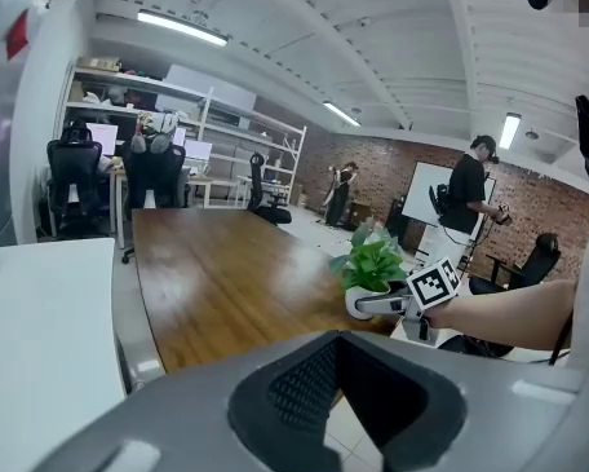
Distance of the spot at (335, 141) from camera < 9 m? yep
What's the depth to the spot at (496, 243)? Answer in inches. 97 in
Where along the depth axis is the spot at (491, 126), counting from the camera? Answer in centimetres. 208 cm
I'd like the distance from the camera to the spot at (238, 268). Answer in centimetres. 54 cm
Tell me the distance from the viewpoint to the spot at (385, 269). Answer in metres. 0.37 m
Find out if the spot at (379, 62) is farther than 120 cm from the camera yep
